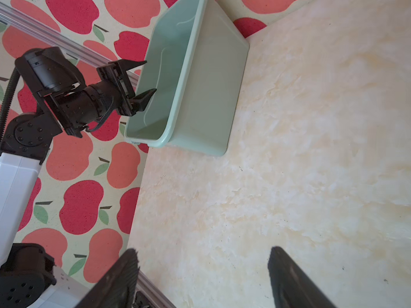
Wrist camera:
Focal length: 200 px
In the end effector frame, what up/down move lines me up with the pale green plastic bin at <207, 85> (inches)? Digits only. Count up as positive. 0.2
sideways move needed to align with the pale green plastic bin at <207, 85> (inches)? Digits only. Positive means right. 0.6
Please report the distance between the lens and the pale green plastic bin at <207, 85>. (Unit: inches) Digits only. 17.1
